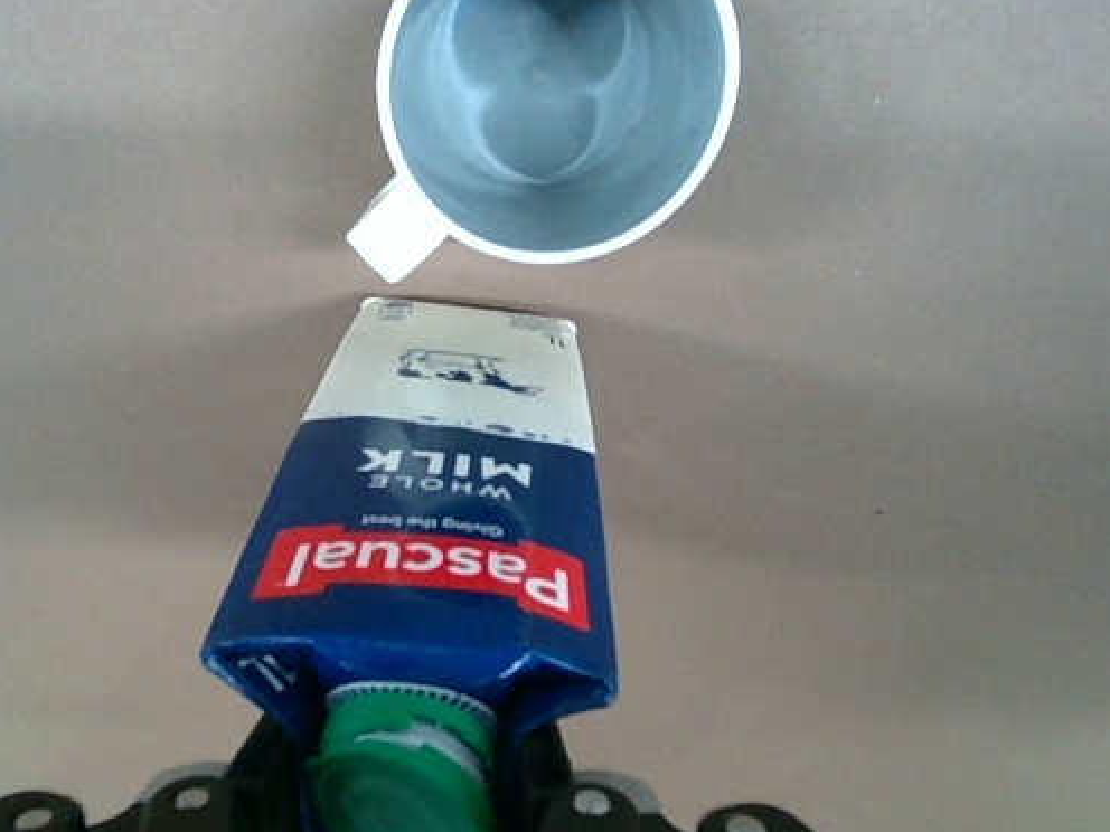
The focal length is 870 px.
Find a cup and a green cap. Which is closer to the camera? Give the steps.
Cup: at (558, 70), depth ≈ 27.8 cm
Green cap: at (410, 792), depth ≈ 12.4 cm
Comparison: 12.4 < 27.8
Closer: green cap
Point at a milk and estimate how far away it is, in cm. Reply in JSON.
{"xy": [419, 537], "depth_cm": 15.1}
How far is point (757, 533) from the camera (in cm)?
35.2
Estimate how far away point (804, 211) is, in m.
0.30
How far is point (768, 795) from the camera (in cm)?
41.1
